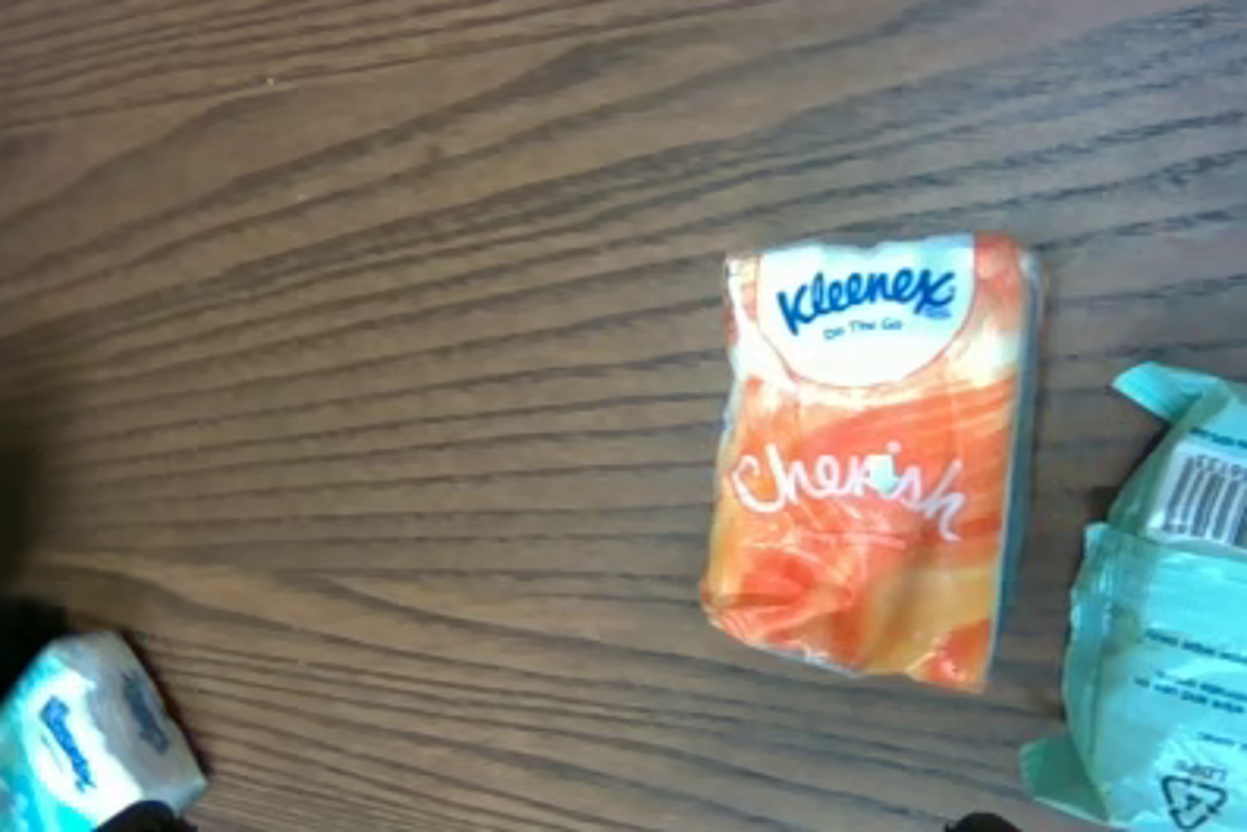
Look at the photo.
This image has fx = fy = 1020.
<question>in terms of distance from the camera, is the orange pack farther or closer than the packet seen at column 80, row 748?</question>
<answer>Closer</answer>
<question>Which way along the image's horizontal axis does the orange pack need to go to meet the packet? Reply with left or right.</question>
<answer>Left</answer>
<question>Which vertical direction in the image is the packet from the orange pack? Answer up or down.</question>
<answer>Down</answer>
